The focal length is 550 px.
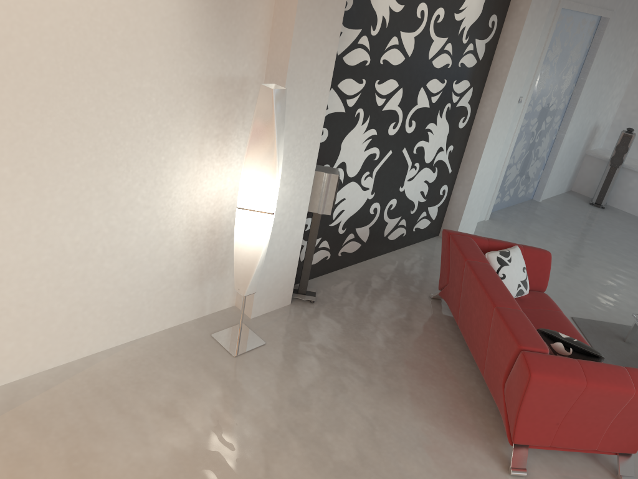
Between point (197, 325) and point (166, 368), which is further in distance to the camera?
point (197, 325)

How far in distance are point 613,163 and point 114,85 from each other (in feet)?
23.7

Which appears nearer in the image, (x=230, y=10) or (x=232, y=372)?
(x=230, y=10)

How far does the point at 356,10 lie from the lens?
379 cm

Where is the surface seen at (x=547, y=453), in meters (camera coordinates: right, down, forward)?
(1.42, 1.33, 3.44)

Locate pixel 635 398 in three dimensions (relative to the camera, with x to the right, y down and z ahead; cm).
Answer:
(178, 89, 310)

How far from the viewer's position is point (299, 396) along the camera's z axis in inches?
137

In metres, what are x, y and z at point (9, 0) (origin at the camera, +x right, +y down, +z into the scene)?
(-1.32, -1.02, 2.36)

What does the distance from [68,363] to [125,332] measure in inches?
15.0

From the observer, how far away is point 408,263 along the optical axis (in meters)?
5.41

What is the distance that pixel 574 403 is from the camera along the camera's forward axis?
3.11 meters

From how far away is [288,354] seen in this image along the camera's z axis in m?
3.85

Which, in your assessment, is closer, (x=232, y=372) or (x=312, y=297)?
(x=232, y=372)

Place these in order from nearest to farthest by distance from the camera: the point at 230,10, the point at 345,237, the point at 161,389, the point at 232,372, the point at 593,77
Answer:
the point at 230,10
the point at 161,389
the point at 232,372
the point at 345,237
the point at 593,77

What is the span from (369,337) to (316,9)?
91.8 inches

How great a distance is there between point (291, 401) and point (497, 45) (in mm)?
3859

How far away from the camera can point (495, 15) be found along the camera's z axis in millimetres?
5018

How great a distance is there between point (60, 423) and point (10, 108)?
1657 millimetres

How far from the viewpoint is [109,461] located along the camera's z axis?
9.27 feet

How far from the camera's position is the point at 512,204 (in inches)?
294

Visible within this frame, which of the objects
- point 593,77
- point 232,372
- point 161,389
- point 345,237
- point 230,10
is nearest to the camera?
point 230,10

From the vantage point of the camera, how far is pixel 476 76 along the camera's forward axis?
5247mm

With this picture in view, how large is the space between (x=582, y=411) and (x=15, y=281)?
10.6 ft
